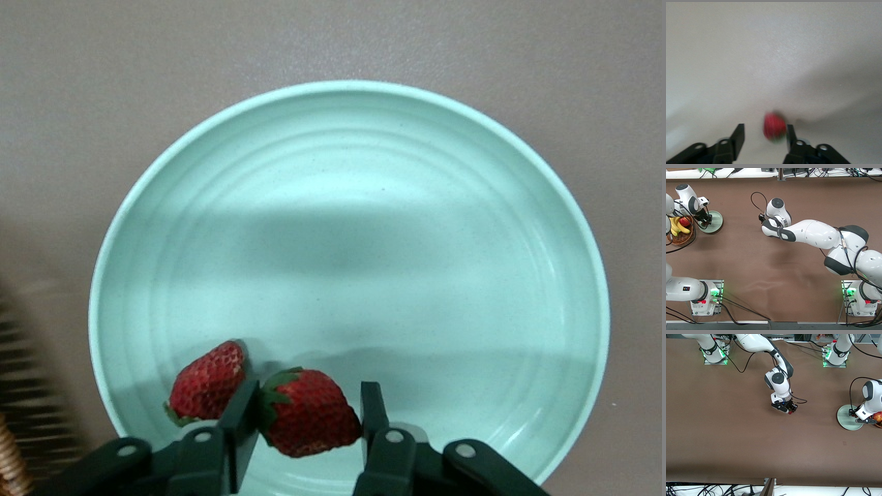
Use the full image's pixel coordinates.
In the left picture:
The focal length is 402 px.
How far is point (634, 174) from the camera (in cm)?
16.2
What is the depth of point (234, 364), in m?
0.17
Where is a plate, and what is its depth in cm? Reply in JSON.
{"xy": [363, 229], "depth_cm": 16.6}
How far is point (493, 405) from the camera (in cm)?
17.7
